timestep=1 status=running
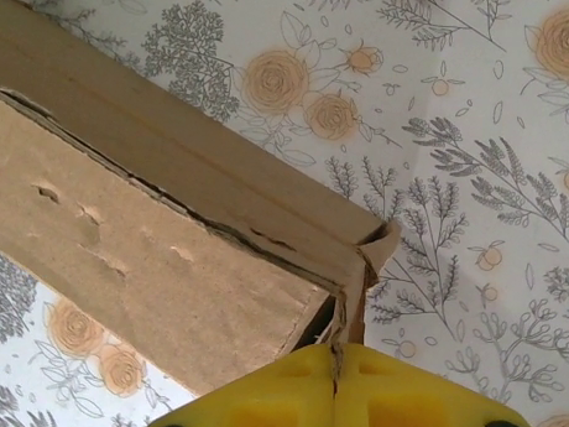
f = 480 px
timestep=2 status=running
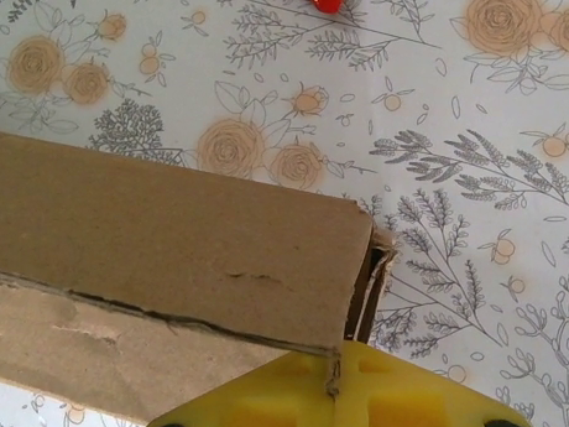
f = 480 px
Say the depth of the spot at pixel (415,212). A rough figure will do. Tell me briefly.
I'd say 257 millimetres.
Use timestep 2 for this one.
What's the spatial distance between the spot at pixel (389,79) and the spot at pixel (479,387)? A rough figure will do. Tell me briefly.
Roughly 171 millimetres.
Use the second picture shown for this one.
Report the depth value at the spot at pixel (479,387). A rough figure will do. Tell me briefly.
I'd say 241 millimetres.
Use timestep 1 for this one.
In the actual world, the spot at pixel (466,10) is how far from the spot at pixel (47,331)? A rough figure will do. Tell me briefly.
About 323 millimetres.
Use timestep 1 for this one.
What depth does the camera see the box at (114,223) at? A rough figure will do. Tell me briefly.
Around 127 millimetres.
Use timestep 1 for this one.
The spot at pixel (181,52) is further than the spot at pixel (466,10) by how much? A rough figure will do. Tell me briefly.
Just about 42 millimetres.
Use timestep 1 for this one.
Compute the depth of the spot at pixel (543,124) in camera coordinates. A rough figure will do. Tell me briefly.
About 252 millimetres.
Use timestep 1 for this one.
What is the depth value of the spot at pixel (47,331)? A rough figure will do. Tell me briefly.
That's 322 millimetres.
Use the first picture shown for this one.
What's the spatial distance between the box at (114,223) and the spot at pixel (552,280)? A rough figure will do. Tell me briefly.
226 millimetres or so.
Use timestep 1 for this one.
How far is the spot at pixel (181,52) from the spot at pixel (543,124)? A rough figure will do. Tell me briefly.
221 millimetres
